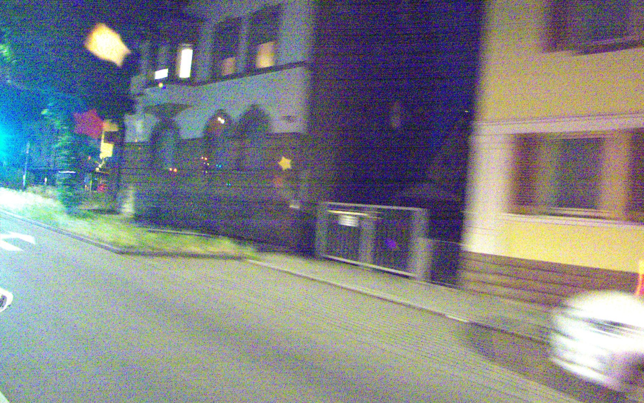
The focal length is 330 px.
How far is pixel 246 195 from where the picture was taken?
10.5 metres

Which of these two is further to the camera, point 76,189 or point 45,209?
point 45,209

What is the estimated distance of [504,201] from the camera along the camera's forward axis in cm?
675

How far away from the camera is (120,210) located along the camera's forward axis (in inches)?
555

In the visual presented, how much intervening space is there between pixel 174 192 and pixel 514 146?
36.1ft

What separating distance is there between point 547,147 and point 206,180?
32.2ft

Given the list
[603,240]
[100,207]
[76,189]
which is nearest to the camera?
[603,240]

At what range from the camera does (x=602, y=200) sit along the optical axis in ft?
20.6

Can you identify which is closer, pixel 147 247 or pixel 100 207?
pixel 147 247

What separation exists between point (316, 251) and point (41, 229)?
24.7 feet

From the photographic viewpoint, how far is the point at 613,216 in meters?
5.92

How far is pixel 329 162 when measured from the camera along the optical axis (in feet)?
37.0

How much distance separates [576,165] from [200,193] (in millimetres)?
10595

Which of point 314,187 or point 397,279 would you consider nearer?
point 397,279

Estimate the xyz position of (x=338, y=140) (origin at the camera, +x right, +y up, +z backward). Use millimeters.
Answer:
(548, 2360, -11653)

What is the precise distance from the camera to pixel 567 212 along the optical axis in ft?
20.8

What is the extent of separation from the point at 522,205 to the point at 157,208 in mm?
12361

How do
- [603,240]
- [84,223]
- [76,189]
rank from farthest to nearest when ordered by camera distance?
[76,189], [84,223], [603,240]

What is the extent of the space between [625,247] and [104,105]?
12529 millimetres

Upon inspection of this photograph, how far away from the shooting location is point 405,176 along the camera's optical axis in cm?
1827

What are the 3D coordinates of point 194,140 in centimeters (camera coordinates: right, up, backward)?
(-462, 241, -1186)

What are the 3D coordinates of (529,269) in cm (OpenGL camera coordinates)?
(400, -111, -643)

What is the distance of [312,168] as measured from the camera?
34.0 ft
